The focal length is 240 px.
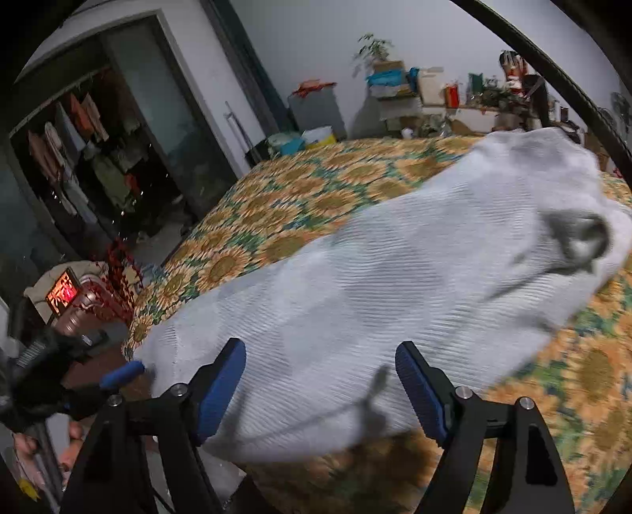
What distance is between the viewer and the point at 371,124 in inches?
88.54

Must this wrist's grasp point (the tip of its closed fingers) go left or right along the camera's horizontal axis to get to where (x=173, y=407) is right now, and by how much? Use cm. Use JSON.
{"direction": "left", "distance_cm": 4.9}

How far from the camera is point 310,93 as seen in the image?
2045mm

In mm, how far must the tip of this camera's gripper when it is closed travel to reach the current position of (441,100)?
2317

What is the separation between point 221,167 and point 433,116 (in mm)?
2070

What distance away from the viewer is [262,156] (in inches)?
93.08

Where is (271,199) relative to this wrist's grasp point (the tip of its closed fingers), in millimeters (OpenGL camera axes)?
(-94, 190, -343)

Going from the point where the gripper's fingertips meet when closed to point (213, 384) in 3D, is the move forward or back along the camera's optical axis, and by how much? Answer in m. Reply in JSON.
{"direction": "back", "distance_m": 0.051}

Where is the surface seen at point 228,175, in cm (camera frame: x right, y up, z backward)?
(-93.3, 104.6, -227.6)

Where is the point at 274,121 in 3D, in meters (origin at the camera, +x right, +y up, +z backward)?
(-0.488, 1.779, -2.365)

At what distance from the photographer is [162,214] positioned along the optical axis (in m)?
2.43

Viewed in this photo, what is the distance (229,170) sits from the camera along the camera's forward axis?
226.4 centimetres

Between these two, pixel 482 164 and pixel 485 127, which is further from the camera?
pixel 485 127

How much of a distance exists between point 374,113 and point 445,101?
0.85 metres

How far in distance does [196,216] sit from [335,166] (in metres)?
2.07

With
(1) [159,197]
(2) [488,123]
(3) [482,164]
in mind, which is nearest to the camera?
(3) [482,164]

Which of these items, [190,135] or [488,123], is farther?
[190,135]

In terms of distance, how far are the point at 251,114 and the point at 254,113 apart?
0.225ft

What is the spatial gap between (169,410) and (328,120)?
2.83 metres

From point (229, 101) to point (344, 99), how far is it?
1.22 m

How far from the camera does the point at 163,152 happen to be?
1.59 meters

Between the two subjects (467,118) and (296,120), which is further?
(296,120)

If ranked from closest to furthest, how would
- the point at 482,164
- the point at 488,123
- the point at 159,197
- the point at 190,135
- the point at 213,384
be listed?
the point at 213,384, the point at 482,164, the point at 488,123, the point at 190,135, the point at 159,197

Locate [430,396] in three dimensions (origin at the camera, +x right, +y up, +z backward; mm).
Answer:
(41, -44, -74)

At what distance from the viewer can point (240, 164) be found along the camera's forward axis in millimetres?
2220

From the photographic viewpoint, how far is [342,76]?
189.8 cm

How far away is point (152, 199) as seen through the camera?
2.23 metres
